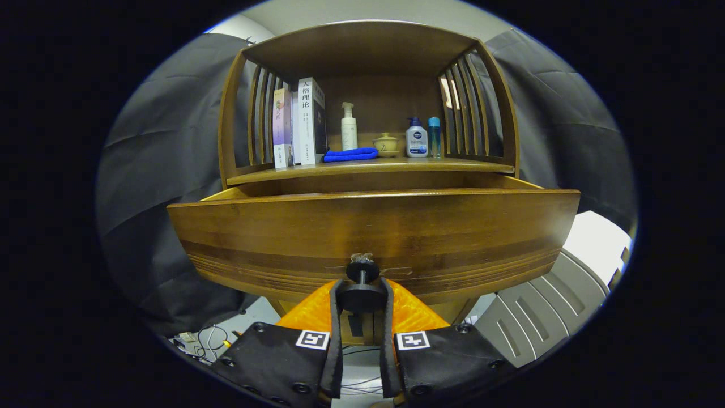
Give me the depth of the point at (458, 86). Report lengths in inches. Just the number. 14
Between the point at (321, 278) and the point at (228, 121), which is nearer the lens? point at (321, 278)
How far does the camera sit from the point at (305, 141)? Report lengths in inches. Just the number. 15
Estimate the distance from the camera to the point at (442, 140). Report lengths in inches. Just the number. 22
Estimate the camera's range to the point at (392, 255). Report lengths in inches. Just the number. 6
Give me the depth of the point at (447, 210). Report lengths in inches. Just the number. 5
